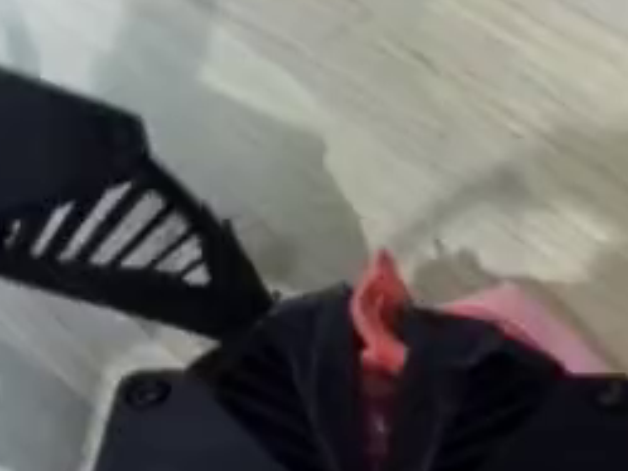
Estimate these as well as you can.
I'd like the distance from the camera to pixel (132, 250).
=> 20.9 centimeters.
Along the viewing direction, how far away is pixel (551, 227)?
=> 27.6 centimeters.
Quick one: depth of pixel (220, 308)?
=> 21.7 centimeters.
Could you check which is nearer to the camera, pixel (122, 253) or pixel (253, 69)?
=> Pixel (122, 253).
